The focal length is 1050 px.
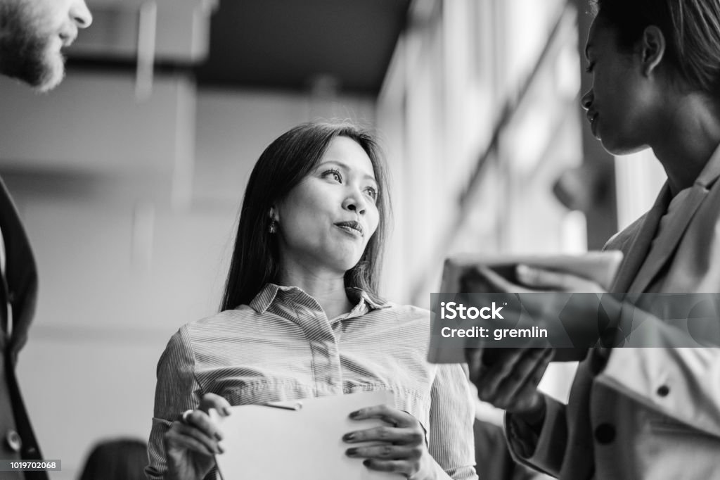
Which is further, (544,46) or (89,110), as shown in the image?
(89,110)

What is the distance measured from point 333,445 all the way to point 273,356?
0.92 feet

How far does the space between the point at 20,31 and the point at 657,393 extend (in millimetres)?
1699

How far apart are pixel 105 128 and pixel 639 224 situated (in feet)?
19.1

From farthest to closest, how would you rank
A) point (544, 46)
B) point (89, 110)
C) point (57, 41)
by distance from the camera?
point (89, 110), point (544, 46), point (57, 41)

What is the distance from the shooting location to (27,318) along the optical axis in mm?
2158

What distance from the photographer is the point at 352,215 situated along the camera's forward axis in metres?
2.16

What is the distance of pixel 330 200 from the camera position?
2.17 metres

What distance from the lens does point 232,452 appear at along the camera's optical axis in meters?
1.82

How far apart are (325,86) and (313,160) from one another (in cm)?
822

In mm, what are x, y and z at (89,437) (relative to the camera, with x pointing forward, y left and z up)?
(8664, 2235, -1630)

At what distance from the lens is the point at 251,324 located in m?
2.12

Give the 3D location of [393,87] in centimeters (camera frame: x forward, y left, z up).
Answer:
(1035, -33, 150)

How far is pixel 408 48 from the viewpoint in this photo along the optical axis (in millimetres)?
9727

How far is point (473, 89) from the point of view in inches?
308

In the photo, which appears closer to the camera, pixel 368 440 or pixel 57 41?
pixel 368 440

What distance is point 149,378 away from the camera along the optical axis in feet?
29.2

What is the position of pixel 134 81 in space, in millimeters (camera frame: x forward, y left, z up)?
(7254, 1560, 1097)

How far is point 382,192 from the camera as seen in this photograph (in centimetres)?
234

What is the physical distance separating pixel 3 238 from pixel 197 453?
65cm

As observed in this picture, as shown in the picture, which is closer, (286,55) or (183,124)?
(183,124)

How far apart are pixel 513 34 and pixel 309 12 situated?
2.81 meters

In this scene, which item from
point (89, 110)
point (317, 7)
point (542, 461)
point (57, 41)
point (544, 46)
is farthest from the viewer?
point (317, 7)
